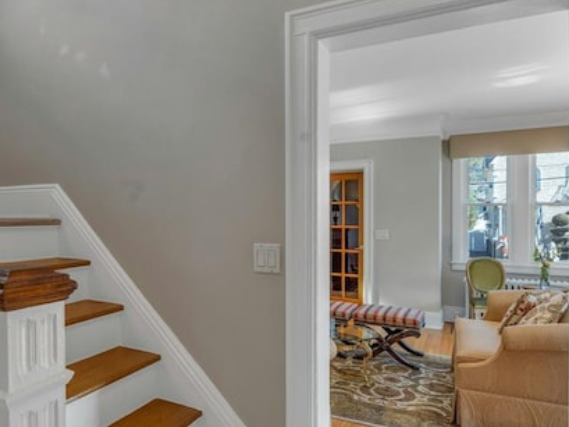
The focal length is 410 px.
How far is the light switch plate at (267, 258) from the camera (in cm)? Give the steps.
Endpoints: (267, 242), (267, 274)
Physical span ≈ 12.1 cm
Span in pixels = 274 − 242 = 32 px
Distance = focal length × physical span / span in pixels = 410 × 12.1 / 32 = 155.0 cm
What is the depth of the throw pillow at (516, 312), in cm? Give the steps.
Endpoints: (529, 294), (498, 331)
Physical span ≈ 35.5 cm
Span in pixels = √((529 − 498)² + (331 − 294)²) = 48 px
Distance = focal length × physical span / span in pixels = 410 × 35.5 / 48 = 303.2 cm
